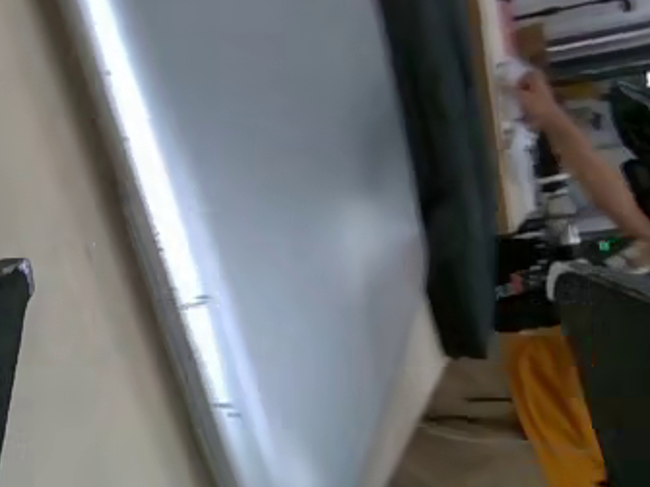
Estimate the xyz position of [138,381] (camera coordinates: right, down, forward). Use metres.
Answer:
(-0.037, 0.028, 0.151)

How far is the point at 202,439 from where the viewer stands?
16.8 centimetres

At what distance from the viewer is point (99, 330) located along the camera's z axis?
14.1 centimetres

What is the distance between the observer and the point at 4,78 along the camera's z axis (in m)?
0.124

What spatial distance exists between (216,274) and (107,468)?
0.049 meters

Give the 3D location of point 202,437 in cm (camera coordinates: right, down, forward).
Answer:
(-2.7, 4.3, 16.8)

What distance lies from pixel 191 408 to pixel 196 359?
1.2 cm

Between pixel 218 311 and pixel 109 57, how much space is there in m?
0.060

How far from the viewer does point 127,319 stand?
0.149 metres

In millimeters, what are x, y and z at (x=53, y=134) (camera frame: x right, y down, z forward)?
(-50, -20, 134)

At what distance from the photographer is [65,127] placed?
13.7cm

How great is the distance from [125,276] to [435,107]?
11.88 inches

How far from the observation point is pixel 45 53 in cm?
13.4

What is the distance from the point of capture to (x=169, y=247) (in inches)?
6.08

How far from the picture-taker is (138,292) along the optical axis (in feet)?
0.504

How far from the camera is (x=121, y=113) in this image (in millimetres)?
144
